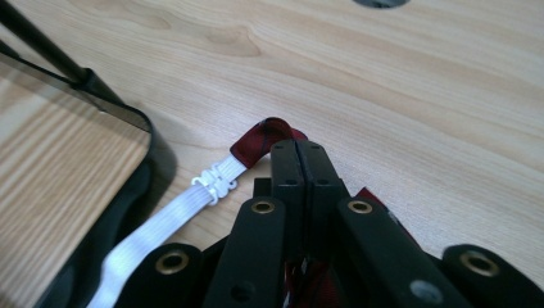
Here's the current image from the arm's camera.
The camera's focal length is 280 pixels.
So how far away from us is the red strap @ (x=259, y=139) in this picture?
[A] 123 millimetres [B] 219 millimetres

A

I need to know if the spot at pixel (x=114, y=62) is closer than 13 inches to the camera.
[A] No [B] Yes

B

